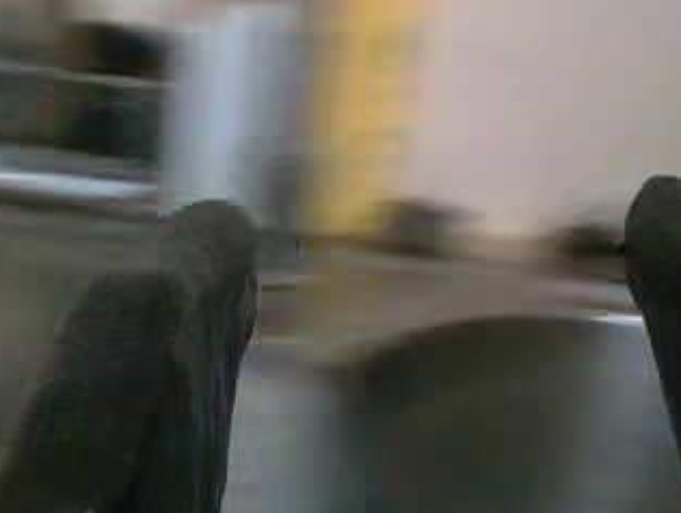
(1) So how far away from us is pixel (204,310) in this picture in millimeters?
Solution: The camera is 77 mm from pixel (204,310).
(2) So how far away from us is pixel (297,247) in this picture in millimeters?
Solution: 484 mm from the camera.
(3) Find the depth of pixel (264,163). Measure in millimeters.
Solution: Maybe 420 mm.
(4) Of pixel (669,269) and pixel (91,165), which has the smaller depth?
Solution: Closer: pixel (669,269)
